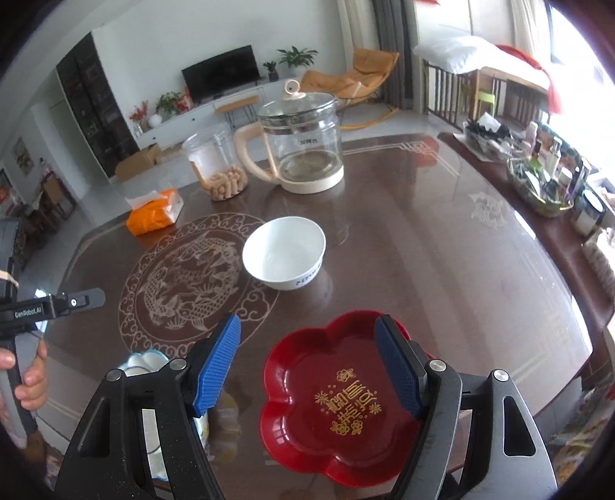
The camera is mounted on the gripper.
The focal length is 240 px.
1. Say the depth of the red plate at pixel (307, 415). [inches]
I'd estimate 8.1 in.
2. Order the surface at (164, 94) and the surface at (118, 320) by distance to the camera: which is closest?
The surface at (118, 320) is closer.
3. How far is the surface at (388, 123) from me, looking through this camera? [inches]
Depth: 69.8 in.
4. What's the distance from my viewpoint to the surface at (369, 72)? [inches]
Estimated at 61.8 in.
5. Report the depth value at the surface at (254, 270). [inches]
Its depth is about 12.3 in.
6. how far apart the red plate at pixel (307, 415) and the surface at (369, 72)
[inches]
Around 90.5 in.
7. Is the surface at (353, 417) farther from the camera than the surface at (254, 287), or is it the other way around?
The surface at (254, 287) lies farther out.
